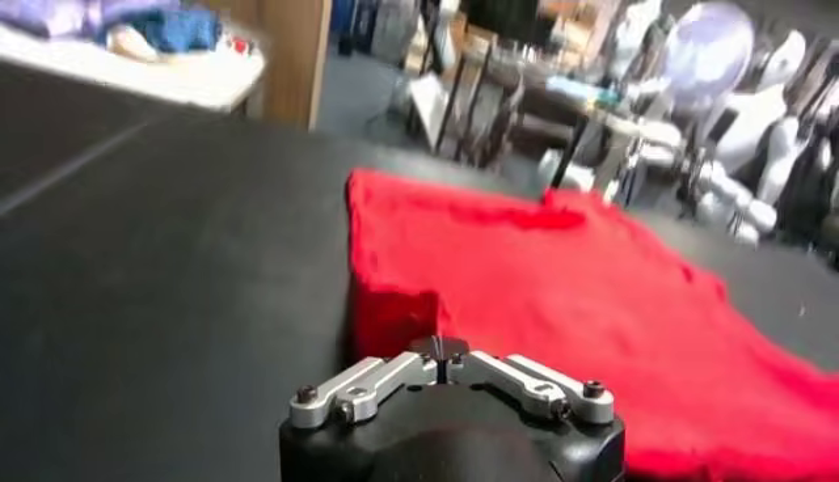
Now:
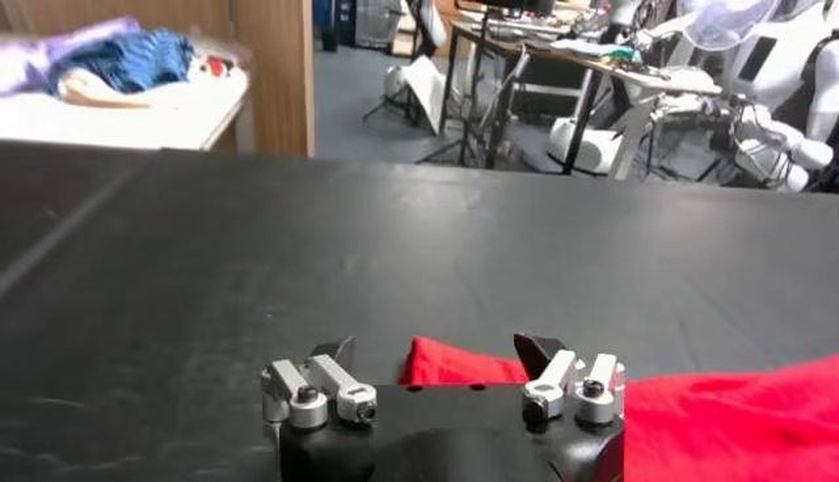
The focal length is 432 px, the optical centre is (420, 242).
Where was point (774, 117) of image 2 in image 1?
[729, 176]
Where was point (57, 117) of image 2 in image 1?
[100, 62]
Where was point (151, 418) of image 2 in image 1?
[173, 261]
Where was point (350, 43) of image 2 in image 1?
[365, 51]
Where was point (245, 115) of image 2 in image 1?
[257, 96]
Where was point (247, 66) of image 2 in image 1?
[266, 50]
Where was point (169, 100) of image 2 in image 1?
[198, 65]
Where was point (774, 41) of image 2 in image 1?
[737, 113]
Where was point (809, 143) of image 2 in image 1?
[758, 204]
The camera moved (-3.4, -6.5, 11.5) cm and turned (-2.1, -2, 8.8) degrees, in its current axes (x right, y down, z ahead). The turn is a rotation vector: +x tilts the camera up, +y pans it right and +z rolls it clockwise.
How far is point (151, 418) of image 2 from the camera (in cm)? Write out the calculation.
Same point in image 1: (173, 261)
Lens distortion: small
With the camera's turn undone = (173, 261) rotated by (2.1, 2, -8.8) degrees = (198, 281)
Shift in y = 281 - 418 = -137 px
Pixels from centre = 281 - 242 = 39 px
Depth = (focal length · move down - pixels from centre · move ahead) / shift = (432 · (-6.5) - 39 · 11.5) / (-137) = (-2808 - 448.5) / (-137) = -3256.5 / (-137) = 23.8 cm
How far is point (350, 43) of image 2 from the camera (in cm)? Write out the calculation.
Same point in image 1: (365, 51)
Lens distortion: small
With the camera's turn undone = (365, 51) rotated by (2.1, 2, -8.8) degrees = (349, 43)
Shift in x = 349 - 350 = -1 px, too small to triangulate
Depth by eye ≈ 593.7 cm
